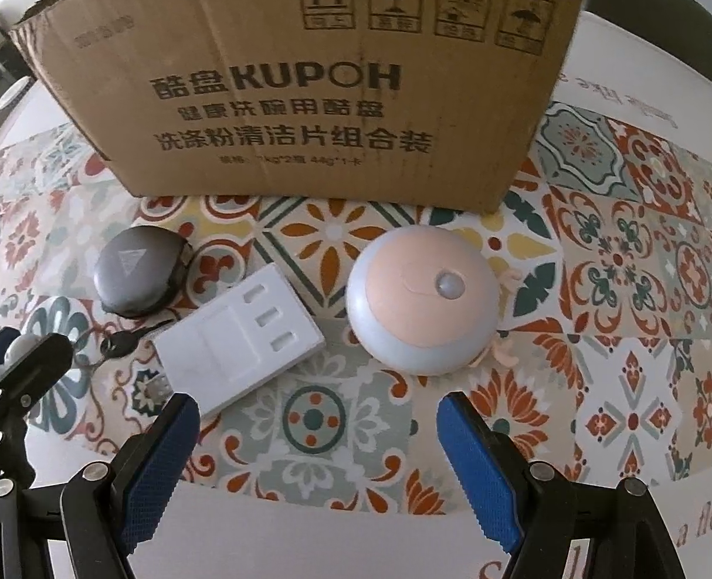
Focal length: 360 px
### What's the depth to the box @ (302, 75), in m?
I'd estimate 0.120 m.

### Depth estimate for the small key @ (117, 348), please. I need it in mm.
The camera is 175 mm from the small key @ (117, 348).

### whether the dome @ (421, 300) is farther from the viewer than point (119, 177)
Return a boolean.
false

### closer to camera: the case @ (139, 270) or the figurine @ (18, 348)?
The figurine is closer to the camera.

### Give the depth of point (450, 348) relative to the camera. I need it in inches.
I'd estimate 5.8 in.

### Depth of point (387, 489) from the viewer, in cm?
I'd estimate 14.9 cm.

